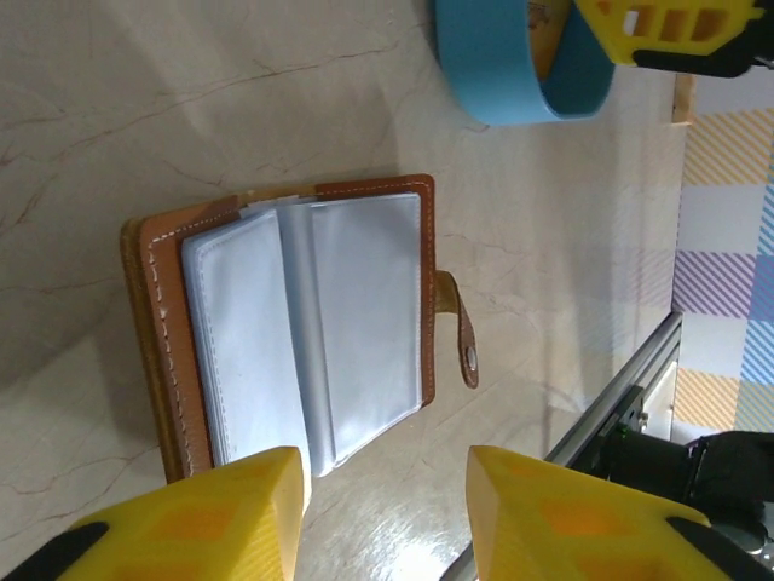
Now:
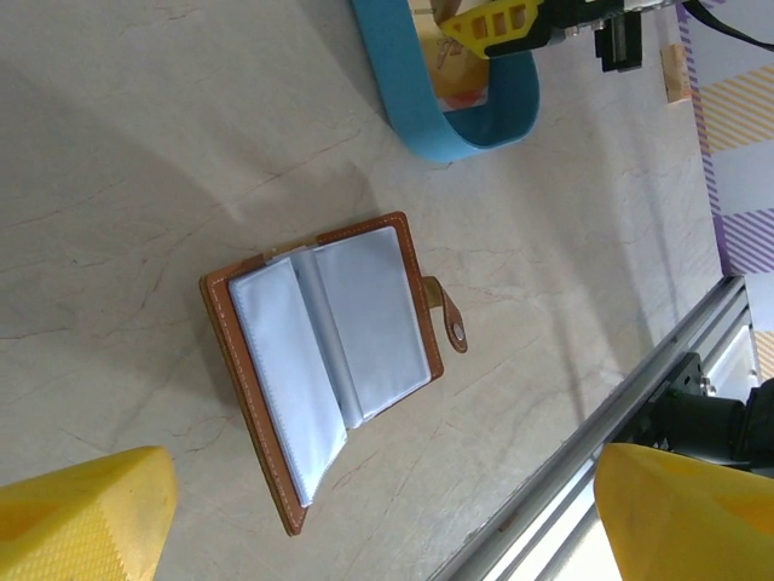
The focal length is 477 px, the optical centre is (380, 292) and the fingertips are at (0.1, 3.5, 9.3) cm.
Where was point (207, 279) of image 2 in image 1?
[141, 228]
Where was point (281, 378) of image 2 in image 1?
[242, 412]
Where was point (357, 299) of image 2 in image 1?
[355, 290]
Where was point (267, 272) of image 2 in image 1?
[245, 233]
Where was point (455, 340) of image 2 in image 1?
[467, 371]
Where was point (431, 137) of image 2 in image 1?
[492, 84]
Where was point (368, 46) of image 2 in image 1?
out of view
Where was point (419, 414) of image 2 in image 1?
[394, 450]
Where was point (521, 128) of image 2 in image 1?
[588, 104]
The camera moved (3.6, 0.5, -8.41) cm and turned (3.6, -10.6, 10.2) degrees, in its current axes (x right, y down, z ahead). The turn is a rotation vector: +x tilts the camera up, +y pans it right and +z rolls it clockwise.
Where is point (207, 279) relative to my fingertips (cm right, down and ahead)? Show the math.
In image 1: (141, 228)
Lens distortion: small
With the camera's turn undone = (141, 228) rotated by (-3.6, 10.6, -10.2) degrees = (239, 294)
Parallax in x = 239 - 207 = 32 px
Pixels from centre = 239 - 380 = -141 px
Depth = (focal length * move right - pixels from centre * move ahead) / parallax = (477 * 3.6 - (-141) * (-8.41)) / 32 = (1717.2 - 1185.81) / 32 = 531.39 / 32 = 16.6 cm
Right of the camera = (x - centre x) * depth / focal length = (207 - 380) * 16.6 / 477 = -6.0 cm
Down from the camera = (y - centre y) * depth / focal length = (279 - 292) * 16.6 / 477 = -0.5 cm
From the fingertips = (right, down, depth) - fingertips = (-6.0, -0.5, 16.6) - (0.1, 3.5, 9.3) = (-6.1, -4.0, 7.3) cm
Is that point where the fingertips would close? no
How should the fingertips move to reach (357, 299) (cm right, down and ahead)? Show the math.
In image 1: (355, 290)
Lens distortion: small
With the camera's turn undone = (355, 290) rotated by (-3.6, 10.6, -10.2) degrees = (446, 317)
Parallax in x = 446 - 357 = 89 px
Pixels from centre = 446 - 380 = 66 px
Depth = (focal length * move right - pixels from centre * move ahead) / parallax = (477 * 3.6 - 66 * (-8.41)) / 89 = (1717.2 - (-555.06)) / 89 = 2272.26 / 89 = 25.5 cm
Right of the camera = (x - centre x) * depth / focal length = (357 - 380) * 25.5 / 477 = -1.2 cm
Down from the camera = (y - centre y) * depth / focal length = (299 - 292) * 25.5 / 477 = 0.4 cm
From the fingertips = (right, down, depth) - fingertips = (-1.2, 0.4, 25.5) - (0.1, 3.5, 9.3) = (-1.3, -3.1, 16.2) cm
Is that point where the fingertips would close? no
